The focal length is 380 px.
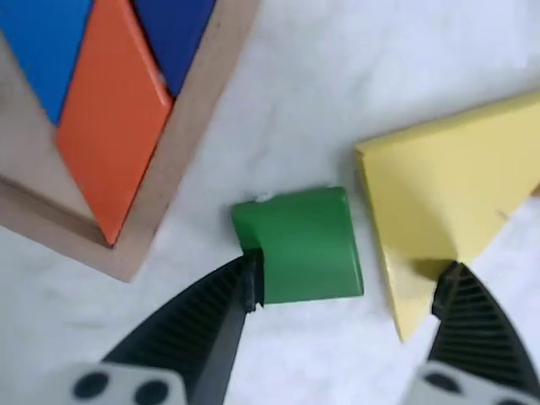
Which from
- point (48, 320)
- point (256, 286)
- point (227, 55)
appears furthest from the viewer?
point (48, 320)

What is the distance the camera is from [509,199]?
11.1 centimetres

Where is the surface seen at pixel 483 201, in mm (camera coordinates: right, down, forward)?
(63, 1, 111)

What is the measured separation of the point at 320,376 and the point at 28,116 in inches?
5.29

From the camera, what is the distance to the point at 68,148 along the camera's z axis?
11.2 centimetres

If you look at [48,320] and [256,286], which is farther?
[48,320]

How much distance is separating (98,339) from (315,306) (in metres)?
0.08

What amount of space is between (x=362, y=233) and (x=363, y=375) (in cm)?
6.1

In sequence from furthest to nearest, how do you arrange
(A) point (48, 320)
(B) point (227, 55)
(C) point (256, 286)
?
(A) point (48, 320), (C) point (256, 286), (B) point (227, 55)

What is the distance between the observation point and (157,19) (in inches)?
3.76

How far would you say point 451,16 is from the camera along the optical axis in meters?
0.10

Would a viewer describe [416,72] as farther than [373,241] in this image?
No

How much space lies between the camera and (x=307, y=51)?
0.330ft

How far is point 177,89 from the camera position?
0.10 meters

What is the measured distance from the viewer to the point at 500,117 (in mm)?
101

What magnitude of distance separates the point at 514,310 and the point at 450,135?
70mm

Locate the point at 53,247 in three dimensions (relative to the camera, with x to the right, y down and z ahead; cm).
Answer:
(-6.8, 1.6, 12.4)

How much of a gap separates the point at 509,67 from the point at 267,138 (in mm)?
66

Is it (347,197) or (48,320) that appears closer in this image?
(347,197)

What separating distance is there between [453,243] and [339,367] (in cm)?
6.5

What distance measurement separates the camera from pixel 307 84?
0.10 m

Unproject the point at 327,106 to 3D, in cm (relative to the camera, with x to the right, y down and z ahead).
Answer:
(1.7, -2.5, 10.6)

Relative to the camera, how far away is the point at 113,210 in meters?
0.12
